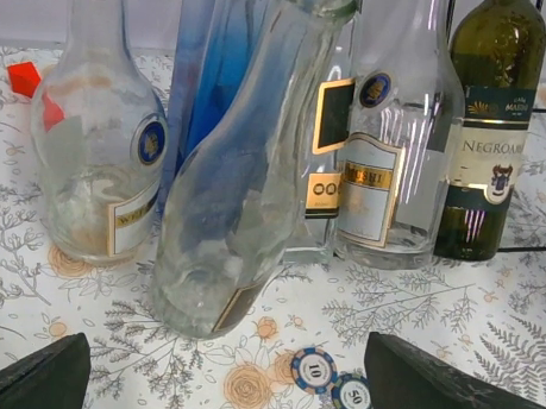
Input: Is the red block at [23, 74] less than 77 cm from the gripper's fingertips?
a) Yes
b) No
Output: a) Yes
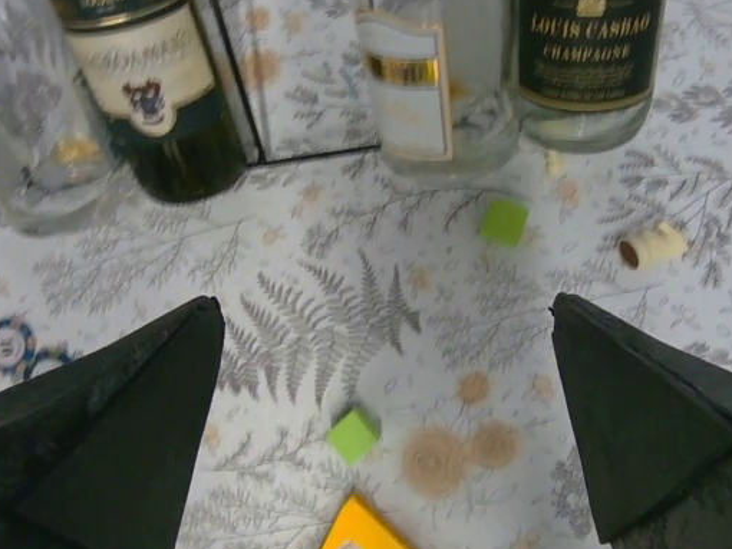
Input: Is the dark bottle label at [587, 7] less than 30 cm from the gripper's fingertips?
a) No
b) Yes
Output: b) Yes
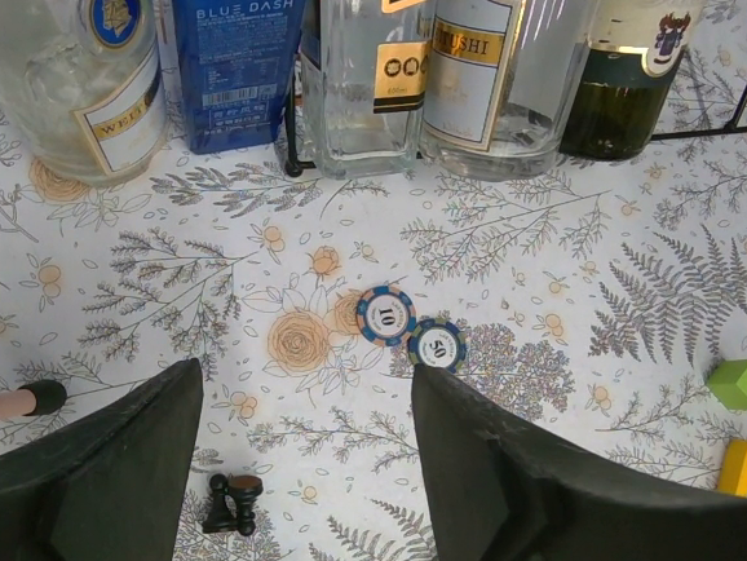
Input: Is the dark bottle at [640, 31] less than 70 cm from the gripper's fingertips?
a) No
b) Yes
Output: b) Yes
